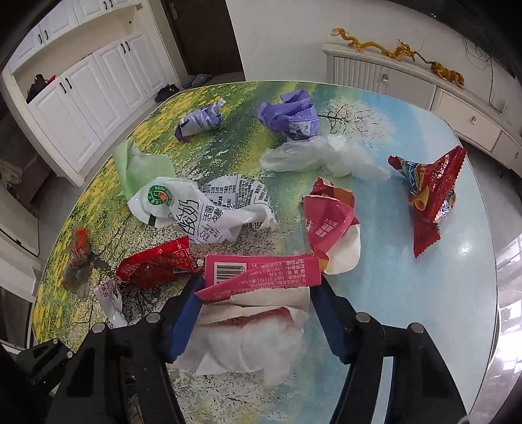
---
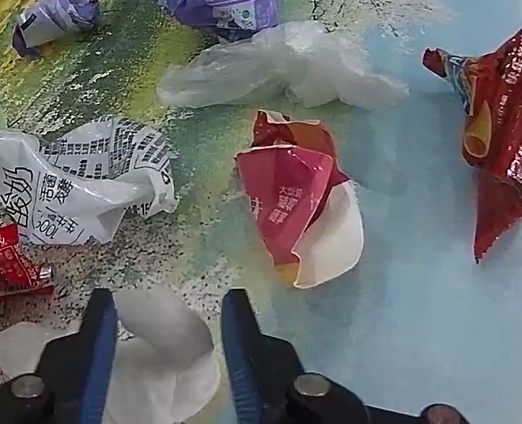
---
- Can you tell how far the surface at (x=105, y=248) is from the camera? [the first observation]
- 17.7 cm
